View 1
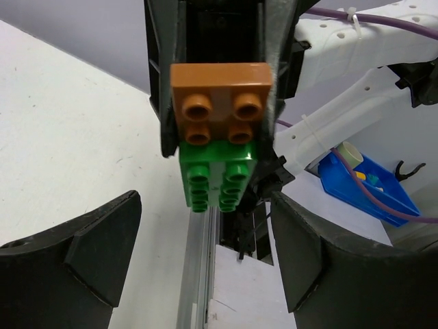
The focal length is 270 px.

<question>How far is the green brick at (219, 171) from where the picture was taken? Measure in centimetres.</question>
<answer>Roughly 11.5 cm.</answer>
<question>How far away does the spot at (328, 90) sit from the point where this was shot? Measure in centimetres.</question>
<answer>Roughly 68.3 cm.</answer>
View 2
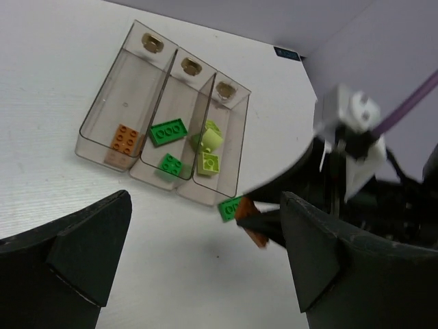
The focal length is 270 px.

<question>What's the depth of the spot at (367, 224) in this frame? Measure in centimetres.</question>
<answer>Roughly 23.2 cm.</answer>
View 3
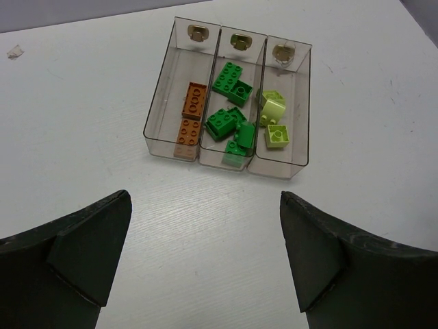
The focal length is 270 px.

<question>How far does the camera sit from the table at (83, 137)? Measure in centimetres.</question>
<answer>Roughly 42.1 cm.</answer>
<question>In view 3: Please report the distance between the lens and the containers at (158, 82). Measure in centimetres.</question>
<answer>Roughly 40.9 cm.</answer>
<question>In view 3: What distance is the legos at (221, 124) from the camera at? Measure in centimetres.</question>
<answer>Roughly 41.2 cm.</answer>
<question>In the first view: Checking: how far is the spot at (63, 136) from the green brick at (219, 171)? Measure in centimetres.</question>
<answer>Roughly 40.2 cm.</answer>
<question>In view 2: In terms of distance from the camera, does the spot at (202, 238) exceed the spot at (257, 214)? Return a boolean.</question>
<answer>True</answer>
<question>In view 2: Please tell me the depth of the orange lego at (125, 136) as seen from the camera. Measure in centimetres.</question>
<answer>Roughly 40.6 cm.</answer>
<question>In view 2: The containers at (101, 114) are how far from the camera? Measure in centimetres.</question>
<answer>Roughly 40.9 cm.</answer>
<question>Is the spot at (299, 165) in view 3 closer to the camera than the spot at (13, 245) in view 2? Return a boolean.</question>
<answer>False</answer>
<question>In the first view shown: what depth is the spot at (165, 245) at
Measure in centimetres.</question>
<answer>Roughly 39.9 cm.</answer>
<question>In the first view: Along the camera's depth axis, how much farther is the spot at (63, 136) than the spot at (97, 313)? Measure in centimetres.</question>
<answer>Roughly 33.3 cm.</answer>
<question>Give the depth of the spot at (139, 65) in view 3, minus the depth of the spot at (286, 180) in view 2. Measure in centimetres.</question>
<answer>19.7 cm.</answer>
